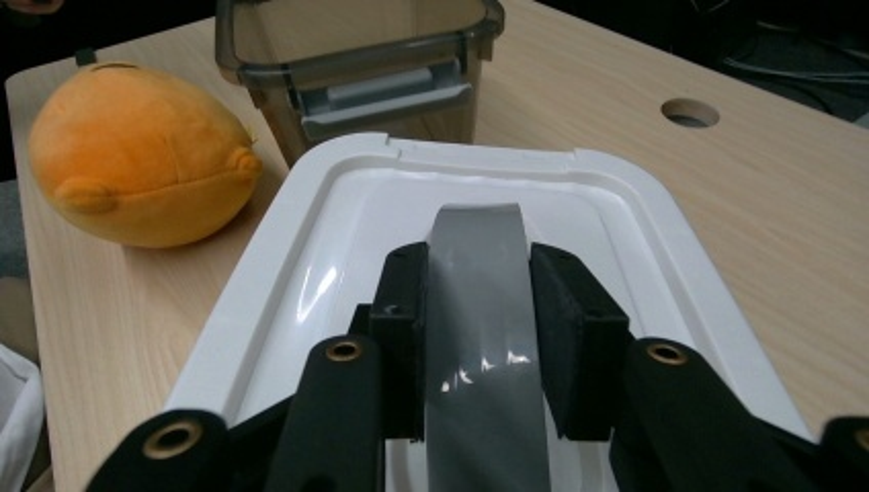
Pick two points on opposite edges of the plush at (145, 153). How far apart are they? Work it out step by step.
True span: about 11.5 cm
Opposite edges: (103, 238), (182, 80)
Apparent span = sqrt((182 - 103)^2 + (238 - 80)^2) = 177 px
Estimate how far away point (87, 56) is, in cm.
54.8
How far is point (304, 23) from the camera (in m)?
0.404
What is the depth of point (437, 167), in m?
0.184
